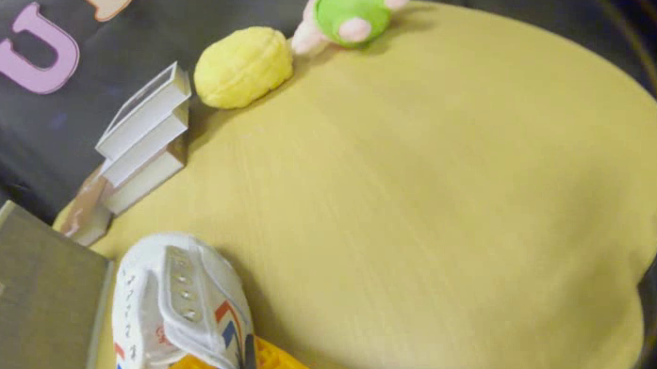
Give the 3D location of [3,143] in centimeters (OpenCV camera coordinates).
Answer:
(-117.8, -24.5, 66.8)

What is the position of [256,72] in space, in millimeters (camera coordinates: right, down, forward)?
(-92, -187, 412)

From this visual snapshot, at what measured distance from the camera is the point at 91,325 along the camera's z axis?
0.244m

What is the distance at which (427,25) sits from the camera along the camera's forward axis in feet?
1.373

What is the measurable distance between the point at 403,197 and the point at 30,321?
37.5 cm

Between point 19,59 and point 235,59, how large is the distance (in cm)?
89.4

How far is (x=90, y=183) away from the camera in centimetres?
56.0

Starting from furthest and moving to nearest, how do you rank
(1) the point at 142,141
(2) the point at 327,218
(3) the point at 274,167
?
(1) the point at 142,141 → (3) the point at 274,167 → (2) the point at 327,218

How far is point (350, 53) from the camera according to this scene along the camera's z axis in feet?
1.460

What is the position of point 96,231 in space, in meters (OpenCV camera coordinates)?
(-0.391, 0.084, 0.415)

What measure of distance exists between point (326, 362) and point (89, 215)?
0.491 meters

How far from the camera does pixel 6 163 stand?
699mm

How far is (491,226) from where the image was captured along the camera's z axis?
0.584ft

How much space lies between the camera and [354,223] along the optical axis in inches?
8.85

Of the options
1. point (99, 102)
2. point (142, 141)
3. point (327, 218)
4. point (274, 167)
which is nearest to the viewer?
point (327, 218)

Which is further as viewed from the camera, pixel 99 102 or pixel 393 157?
pixel 99 102

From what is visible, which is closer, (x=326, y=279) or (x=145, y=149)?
(x=326, y=279)

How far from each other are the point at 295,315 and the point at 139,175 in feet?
1.236

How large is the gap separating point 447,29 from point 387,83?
0.186 m

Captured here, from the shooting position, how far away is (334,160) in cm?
28.7

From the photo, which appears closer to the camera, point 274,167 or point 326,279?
point 326,279

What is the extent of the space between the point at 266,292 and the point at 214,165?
23.7 centimetres

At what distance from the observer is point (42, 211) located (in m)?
0.847
